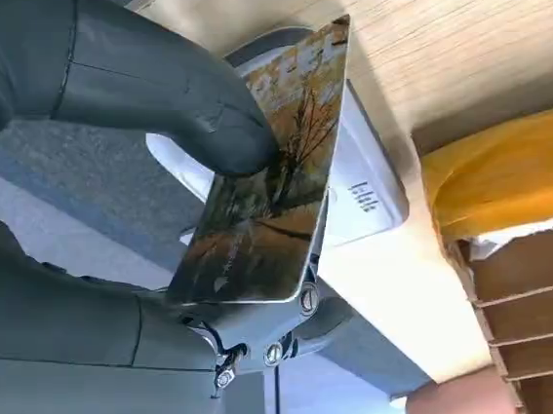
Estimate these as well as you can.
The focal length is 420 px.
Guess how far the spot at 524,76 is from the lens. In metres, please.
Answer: roughly 0.184 m
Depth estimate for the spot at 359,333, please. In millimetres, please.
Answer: roughly 2566 mm
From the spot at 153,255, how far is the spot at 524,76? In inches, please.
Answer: roughly 66.8 in
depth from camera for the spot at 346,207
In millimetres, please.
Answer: roughly 211 mm
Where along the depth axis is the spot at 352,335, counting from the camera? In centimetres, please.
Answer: roughly 258.0 cm
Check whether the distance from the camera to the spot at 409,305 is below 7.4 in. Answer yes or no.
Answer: no
